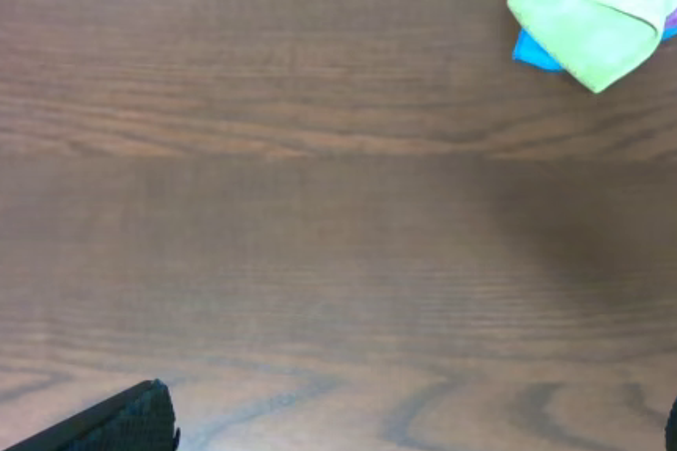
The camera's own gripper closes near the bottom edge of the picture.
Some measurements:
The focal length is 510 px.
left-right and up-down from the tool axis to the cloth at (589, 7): 142mm right and 75mm up
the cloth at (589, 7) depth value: 423mm
